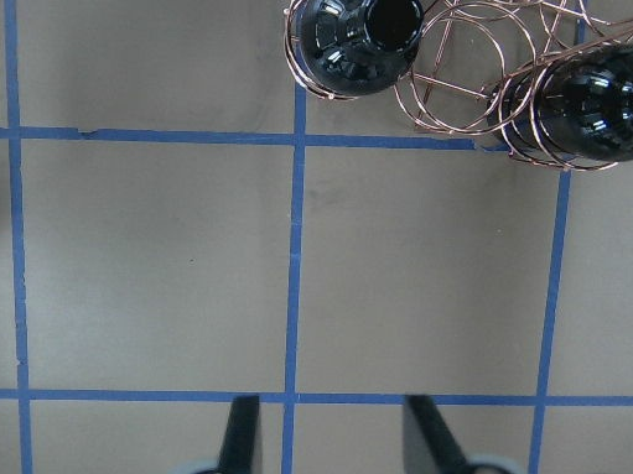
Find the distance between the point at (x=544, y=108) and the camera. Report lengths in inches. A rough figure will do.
Somewhere near 15 inches.
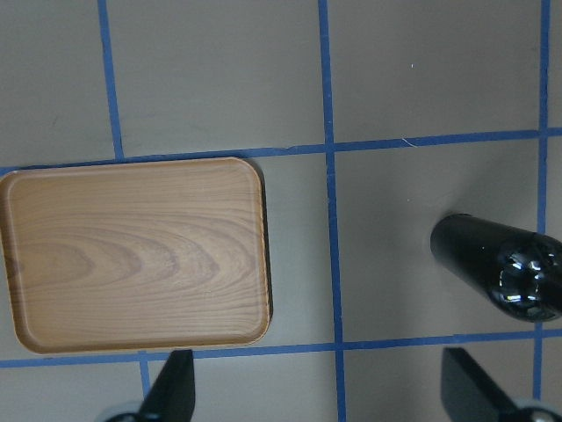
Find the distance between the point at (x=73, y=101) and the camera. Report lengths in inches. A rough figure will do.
Somewhere near 18 inches.
